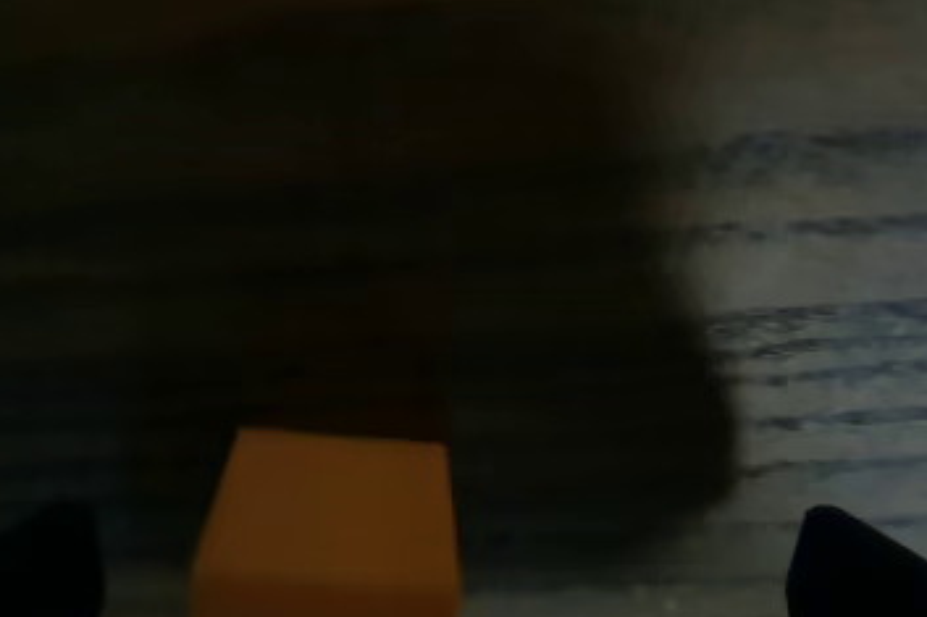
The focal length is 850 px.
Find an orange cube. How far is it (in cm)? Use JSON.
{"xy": [324, 571], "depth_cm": 7.7}
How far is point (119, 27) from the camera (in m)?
0.089
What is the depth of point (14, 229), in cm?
9.5
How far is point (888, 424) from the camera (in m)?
0.107
